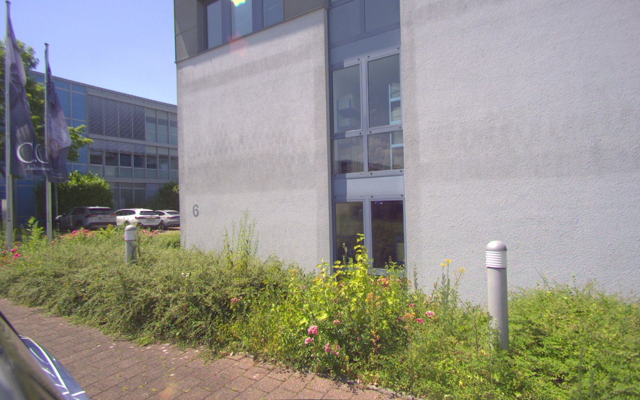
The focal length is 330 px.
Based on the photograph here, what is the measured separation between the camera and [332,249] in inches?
321

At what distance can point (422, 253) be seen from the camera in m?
6.96

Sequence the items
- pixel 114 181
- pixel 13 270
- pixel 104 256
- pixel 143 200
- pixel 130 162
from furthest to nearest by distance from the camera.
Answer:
1. pixel 130 162
2. pixel 143 200
3. pixel 114 181
4. pixel 13 270
5. pixel 104 256

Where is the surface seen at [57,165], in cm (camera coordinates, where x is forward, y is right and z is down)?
(1011, -782, -100)

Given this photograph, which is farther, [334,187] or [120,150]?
[120,150]

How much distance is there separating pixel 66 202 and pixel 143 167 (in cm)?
997

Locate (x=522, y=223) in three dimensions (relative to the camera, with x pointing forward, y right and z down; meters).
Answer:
(6.04, 3.77, 0.43)

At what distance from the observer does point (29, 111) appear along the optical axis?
8386 millimetres

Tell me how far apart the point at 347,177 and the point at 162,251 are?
14.8 ft

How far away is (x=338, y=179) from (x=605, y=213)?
506 centimetres

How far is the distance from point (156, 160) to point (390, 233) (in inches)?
1339

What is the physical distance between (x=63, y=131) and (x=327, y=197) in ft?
28.2

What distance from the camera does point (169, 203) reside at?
30159mm

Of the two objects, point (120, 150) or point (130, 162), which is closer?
point (120, 150)

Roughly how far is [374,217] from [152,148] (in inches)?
1238

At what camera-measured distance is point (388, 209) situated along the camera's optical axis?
10.7 meters

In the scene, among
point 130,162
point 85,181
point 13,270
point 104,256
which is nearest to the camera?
point 104,256

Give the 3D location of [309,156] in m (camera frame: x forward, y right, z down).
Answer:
(8.41, -0.14, -1.03)

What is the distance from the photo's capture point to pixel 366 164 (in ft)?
25.6

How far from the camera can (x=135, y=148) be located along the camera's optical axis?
31389 millimetres

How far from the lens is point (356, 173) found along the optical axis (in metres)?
7.92

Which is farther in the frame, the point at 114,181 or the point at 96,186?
the point at 114,181

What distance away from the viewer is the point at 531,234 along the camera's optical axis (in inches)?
236
